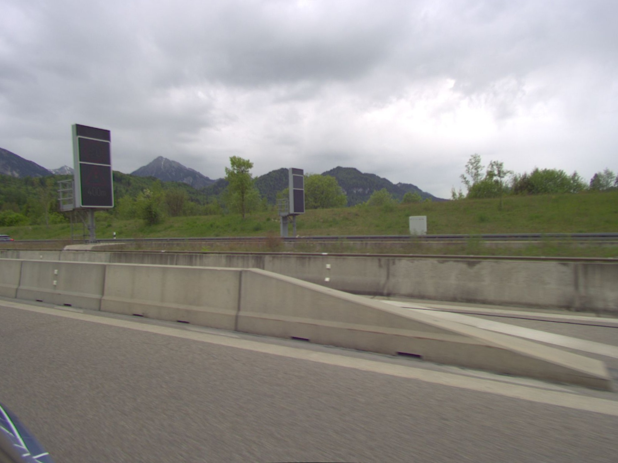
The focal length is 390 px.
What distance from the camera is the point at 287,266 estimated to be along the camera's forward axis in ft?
32.6

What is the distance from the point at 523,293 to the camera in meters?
7.08

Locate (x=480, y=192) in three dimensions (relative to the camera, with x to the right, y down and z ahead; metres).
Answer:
(18.49, -4.05, 41.15)

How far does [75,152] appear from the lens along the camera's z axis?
1501 cm

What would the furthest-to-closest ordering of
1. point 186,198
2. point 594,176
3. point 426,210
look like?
point 594,176 → point 186,198 → point 426,210

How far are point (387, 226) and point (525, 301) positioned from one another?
2433 centimetres

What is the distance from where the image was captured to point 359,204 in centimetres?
4344

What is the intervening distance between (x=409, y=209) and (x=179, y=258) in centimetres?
2740

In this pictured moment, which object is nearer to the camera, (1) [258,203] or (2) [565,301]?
(2) [565,301]

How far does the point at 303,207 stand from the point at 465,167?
26414 millimetres

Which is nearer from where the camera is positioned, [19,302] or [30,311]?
[30,311]

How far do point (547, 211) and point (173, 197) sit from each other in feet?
142

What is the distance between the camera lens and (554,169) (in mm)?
40771

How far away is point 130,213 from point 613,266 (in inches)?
2318

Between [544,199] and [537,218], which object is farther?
[544,199]

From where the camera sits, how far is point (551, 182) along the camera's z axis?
39538 millimetres

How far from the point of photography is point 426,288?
8.01m

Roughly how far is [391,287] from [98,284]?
5.97m

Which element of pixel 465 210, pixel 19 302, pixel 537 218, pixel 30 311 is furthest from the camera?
pixel 465 210

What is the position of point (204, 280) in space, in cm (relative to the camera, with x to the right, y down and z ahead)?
(-165, 75, 612)

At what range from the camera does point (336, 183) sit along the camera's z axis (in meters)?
49.5

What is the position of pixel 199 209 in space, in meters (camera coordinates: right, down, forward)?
(-15.05, -2.96, 53.17)

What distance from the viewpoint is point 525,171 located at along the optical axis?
4106 cm
